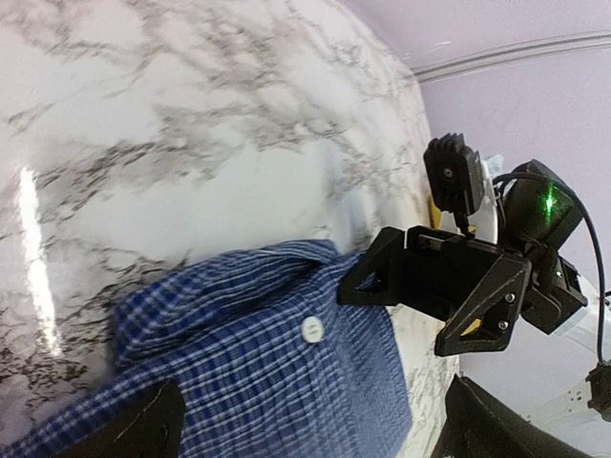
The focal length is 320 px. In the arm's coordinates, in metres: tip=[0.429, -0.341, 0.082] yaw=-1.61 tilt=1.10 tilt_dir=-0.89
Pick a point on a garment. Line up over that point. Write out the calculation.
Garment: pixel (215, 328)
Going straight down, the gripper lands at: (228, 382)
Gap right in the image ~ 0.000 m
Gap up in the image ~ 0.021 m
Image right, in the arm's axes = (cos(yaw), sin(yaw)) = (cos(-1.61), sin(-1.61)) = (-0.039, -0.999)
Image up, in the arm's axes = (-sin(yaw), cos(yaw)) = (0.999, -0.039)
Move = gap right * image right + gap up * image up = 0.000 * (-0.039, -0.999) + 0.021 * (0.999, -0.039) = (0.021, -0.001) m
Goal = tip + move = (0.429, -0.341) + (0.021, -0.001) = (0.450, -0.342) m
Length of the move = sqrt(0.021**2 + (-0.001)**2) = 0.021 m
Lined up before moving (within 0.02 m)? 0.021 >= 0.02, so no
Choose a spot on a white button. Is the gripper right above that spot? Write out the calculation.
White button: pixel (312, 329)
Going straight down, the gripper lands at: (228, 382)
Gap right in the image ~ 0.058 m
Gap up in the image ~ 0.017 m
Image right, in the arm's axes = (cos(yaw), sin(yaw)) = (cos(-1.61), sin(-1.61)) = (-0.039, -0.999)
Image up, in the arm's axes = (-sin(yaw), cos(yaw)) = (0.999, -0.039)
Move = gap right * image right + gap up * image up = 0.058 * (-0.039, -0.999) + 0.017 * (0.999, -0.039) = (0.015, -0.059) m
Goal = tip + move = (0.429, -0.341) + (0.015, -0.059) = (0.444, -0.400) m
Length of the move = sqrt(0.015**2 + (-0.059)**2) = 0.061 m
Lined up (within 0.02 m)? 0.061 >= 0.02, so no
